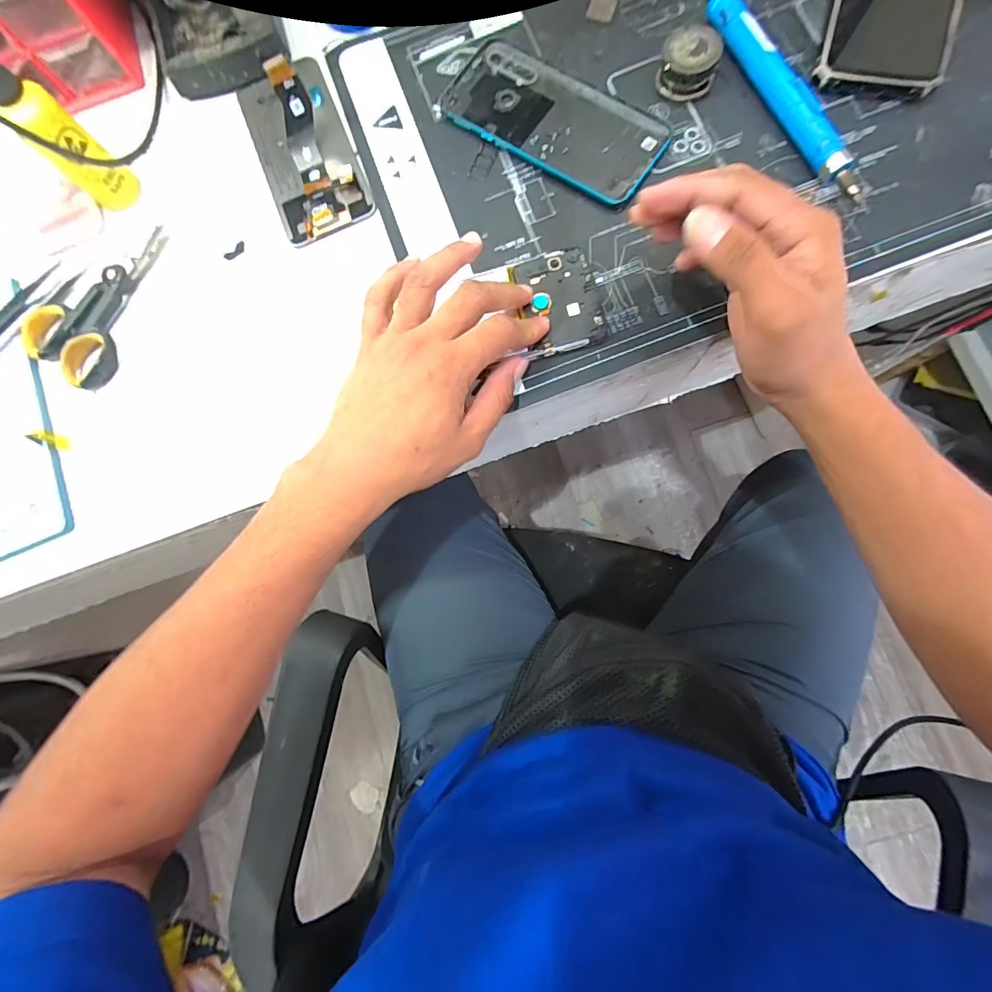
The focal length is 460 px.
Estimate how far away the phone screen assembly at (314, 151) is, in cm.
34.6
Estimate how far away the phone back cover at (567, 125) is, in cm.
34.0
